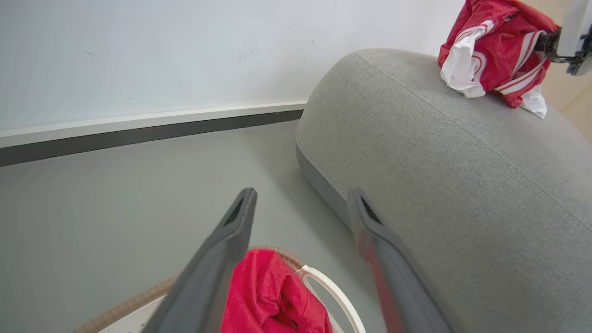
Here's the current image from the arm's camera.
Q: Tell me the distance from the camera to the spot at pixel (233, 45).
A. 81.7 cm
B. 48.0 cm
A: B
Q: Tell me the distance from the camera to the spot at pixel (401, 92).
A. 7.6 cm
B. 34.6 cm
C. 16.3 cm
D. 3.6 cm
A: B
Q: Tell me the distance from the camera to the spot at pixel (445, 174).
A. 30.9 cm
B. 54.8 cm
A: A
